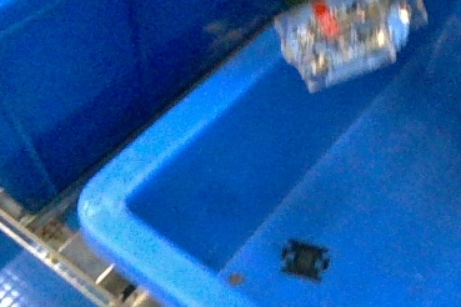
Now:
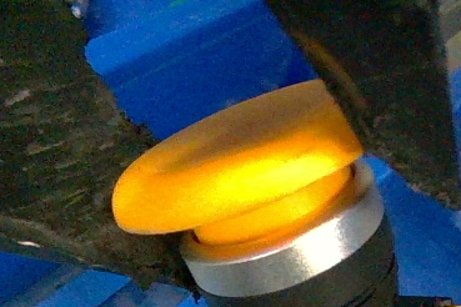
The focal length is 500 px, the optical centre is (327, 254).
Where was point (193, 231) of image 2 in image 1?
out of view
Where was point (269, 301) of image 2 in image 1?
out of view
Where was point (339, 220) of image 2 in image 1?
out of view
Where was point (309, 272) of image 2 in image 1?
out of view
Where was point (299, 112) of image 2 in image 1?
out of view
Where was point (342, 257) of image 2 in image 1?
out of view
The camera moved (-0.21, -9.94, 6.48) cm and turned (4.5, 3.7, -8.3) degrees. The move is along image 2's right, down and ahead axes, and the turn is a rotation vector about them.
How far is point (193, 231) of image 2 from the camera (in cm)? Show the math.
In image 1: out of view, so can't triangulate
Depth ≈ 7.1 cm
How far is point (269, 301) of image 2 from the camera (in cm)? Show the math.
In image 1: out of view, so can't triangulate
Depth ≈ 6.5 cm
